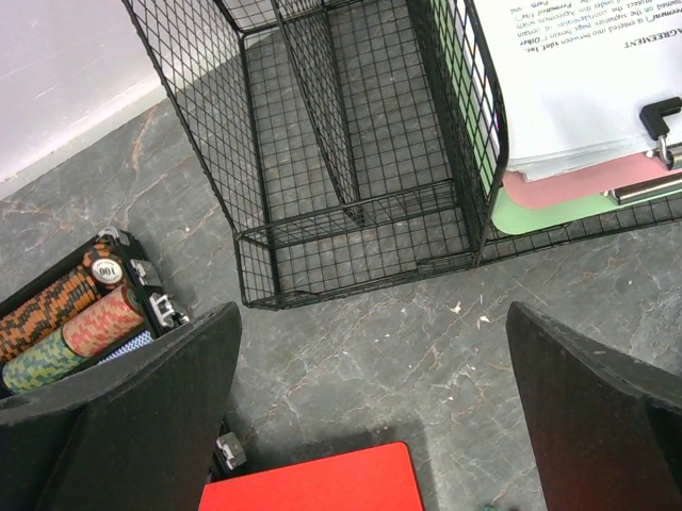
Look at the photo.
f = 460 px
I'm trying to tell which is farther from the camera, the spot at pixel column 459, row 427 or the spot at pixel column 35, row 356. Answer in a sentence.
It's the spot at pixel column 35, row 356.
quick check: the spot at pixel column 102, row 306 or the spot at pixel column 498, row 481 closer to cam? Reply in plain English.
The spot at pixel column 498, row 481, by the look of it.
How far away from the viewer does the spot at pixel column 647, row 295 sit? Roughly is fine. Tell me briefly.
Maybe 0.35 m.
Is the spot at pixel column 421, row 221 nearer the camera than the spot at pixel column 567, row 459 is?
no
